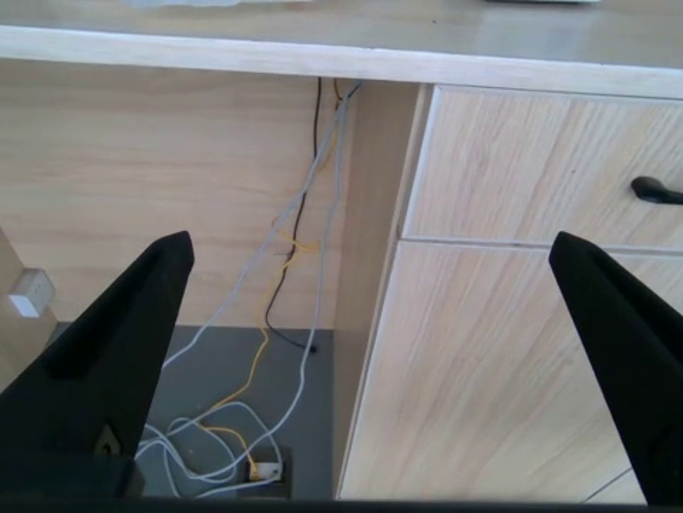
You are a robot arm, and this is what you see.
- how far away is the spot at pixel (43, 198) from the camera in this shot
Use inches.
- 38.8 in
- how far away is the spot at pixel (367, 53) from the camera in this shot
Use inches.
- 10.8 in
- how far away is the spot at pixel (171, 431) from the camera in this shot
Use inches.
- 42.6 in
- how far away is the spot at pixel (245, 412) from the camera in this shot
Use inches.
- 43.9 in
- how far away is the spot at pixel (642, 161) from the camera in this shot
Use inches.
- 13.2 in
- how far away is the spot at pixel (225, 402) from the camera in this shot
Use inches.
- 44.3 in
